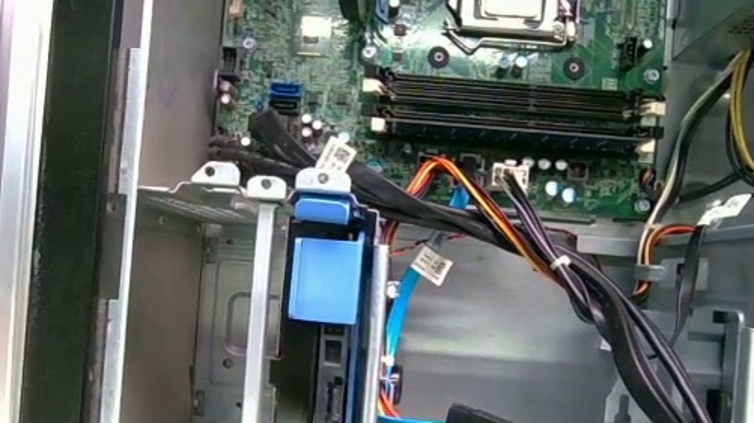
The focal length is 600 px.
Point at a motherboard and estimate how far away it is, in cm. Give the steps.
Location: (485, 35)
Opposite edges: (224, 41), (662, 62)
Apparent size = sqrt((662 - 224)^2 + (62 - 41)^2) = 439 px
True size ≈ 24.6 cm
Depth = focal length * true size / apparent size = 600 * 24.6 / 439 = 33.6 cm
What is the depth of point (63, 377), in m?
0.172
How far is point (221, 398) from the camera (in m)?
0.341
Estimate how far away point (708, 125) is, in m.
0.334
